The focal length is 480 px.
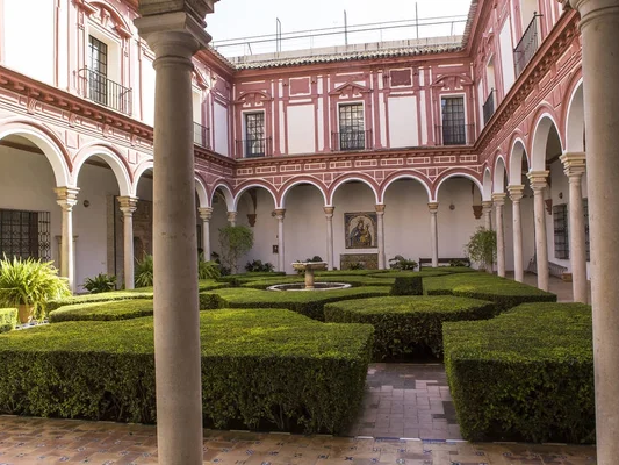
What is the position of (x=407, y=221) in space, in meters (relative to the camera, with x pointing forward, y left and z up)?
(22.49, -4.59, 0.52)

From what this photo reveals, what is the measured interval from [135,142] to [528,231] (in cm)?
1665

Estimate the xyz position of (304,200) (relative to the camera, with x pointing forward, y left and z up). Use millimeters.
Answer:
(23411, 224, 1560)

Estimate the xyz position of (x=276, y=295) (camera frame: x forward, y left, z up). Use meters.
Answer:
(8.66, 0.59, -1.14)

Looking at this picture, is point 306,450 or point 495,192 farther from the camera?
point 495,192

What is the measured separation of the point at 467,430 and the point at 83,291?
15.4 m

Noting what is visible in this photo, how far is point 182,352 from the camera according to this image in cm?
270

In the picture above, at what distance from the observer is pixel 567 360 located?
3493 millimetres

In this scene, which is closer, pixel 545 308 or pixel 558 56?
pixel 545 308

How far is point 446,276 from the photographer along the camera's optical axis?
12.7 metres

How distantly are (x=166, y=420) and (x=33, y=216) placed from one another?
14.4 metres

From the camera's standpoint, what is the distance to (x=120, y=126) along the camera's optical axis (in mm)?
13683

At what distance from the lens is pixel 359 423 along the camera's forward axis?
426 cm

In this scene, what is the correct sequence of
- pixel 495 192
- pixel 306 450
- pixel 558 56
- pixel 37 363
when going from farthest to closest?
pixel 495 192, pixel 558 56, pixel 37 363, pixel 306 450

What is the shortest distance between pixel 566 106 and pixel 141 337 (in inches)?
311

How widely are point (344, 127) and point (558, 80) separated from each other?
12595 millimetres

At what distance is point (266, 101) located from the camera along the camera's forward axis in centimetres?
2101

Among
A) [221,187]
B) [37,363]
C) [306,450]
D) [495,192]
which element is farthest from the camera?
[221,187]

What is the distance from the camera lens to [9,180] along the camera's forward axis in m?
13.9

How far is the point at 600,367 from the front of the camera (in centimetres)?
238

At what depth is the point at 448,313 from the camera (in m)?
6.41

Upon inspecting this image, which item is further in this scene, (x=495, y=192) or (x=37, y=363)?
(x=495, y=192)

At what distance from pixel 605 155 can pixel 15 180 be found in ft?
50.7
